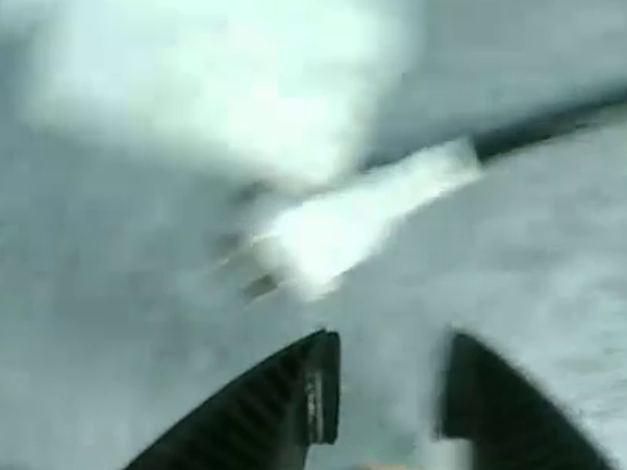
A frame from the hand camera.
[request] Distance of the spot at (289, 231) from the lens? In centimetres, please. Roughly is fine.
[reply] Around 15 centimetres.
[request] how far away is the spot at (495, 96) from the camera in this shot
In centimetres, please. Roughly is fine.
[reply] Around 12 centimetres.
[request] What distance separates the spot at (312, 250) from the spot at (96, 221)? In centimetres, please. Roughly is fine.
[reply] Around 5 centimetres.
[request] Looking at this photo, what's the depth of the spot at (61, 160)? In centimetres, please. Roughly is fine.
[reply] Around 14 centimetres.
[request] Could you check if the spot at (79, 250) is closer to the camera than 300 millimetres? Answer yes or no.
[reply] Yes.
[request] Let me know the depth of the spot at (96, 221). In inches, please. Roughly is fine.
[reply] Around 6 inches.
